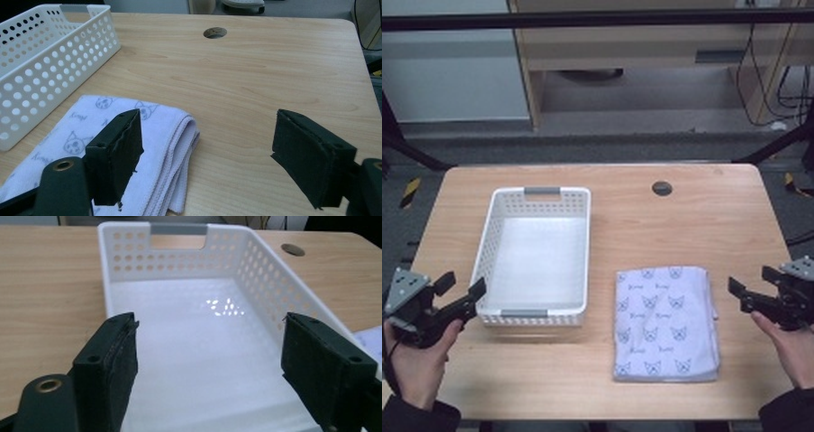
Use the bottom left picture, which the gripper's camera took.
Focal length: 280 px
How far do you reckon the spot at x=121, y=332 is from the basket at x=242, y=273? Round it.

About 14 in, straight-line.

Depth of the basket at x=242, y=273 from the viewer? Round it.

16 in.

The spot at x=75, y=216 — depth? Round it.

Around 67 in.

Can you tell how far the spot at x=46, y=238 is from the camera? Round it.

17 in or so.

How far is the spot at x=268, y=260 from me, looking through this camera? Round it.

14 in, roughly.

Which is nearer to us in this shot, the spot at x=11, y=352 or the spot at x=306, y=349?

The spot at x=306, y=349 is nearer.

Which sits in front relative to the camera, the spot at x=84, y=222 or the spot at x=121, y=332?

It looks like the spot at x=121, y=332 is nearer.

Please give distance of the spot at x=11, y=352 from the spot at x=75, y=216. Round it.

About 66 in apart.

